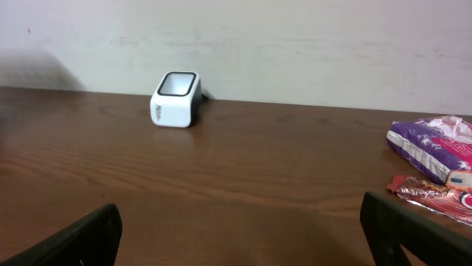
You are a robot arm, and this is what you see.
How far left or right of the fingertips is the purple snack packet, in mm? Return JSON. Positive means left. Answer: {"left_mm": -297}
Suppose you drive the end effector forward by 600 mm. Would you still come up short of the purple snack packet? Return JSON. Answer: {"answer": false}
